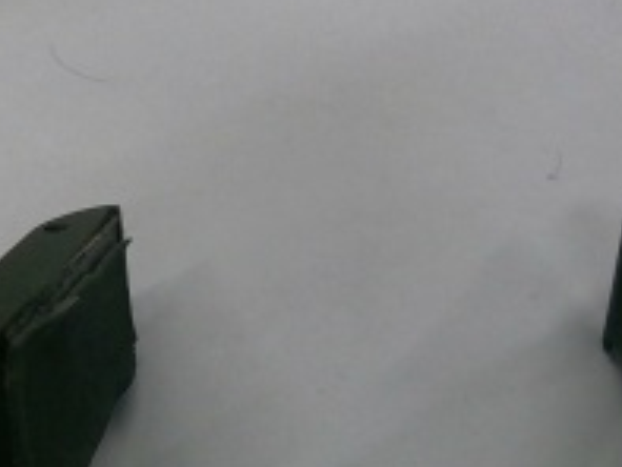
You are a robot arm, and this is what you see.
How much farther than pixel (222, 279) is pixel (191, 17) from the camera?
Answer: That's about 2.9 cm.
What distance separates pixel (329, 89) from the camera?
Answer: Maybe 13.2 cm.
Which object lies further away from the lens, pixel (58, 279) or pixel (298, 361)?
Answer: I'd go with pixel (298, 361).
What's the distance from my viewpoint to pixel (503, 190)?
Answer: Somewhere near 12.0 cm.
